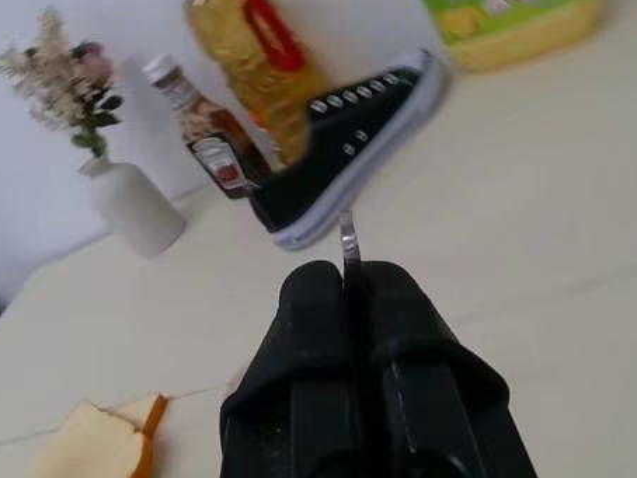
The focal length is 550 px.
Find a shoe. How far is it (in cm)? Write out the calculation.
Position in the image: (359, 121)
Endpoints: (308, 108), (375, 168)
Size in the image = √((375 − 308)² + (168 − 108)²) = 90 px
True size ≈ 8.9 cm
Distance from the camera = focal length × true size ÷ size in the image = 550 × 8.9 ÷ 90 = 54.4 cm
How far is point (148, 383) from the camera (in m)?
0.504
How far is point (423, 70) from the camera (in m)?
0.575
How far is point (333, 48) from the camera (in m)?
0.666
